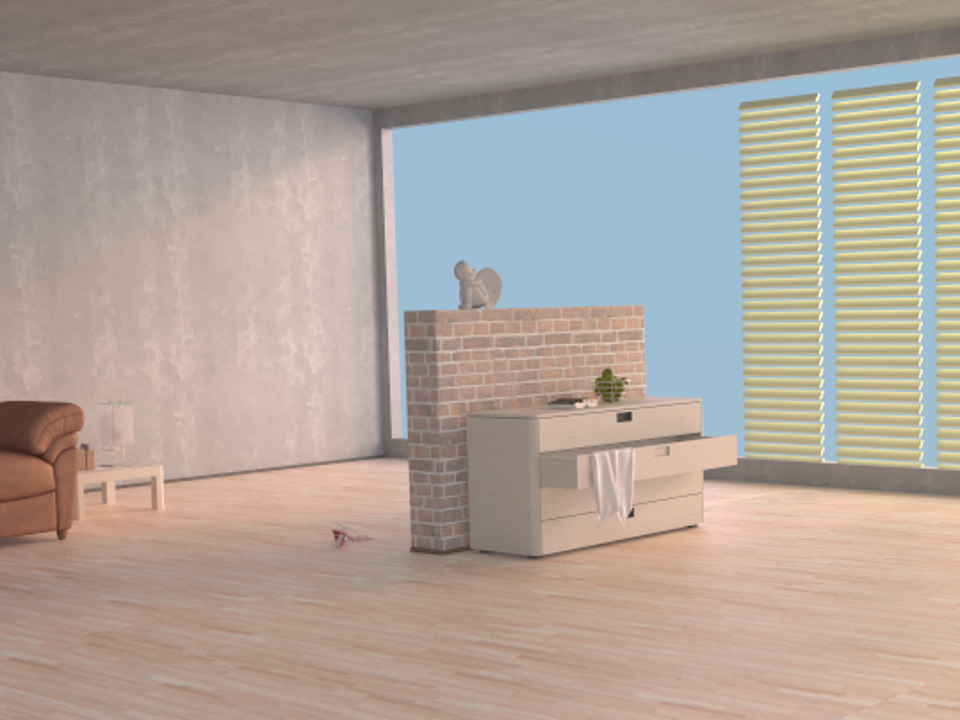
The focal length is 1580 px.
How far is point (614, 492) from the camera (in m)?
6.634
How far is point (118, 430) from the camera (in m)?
8.626
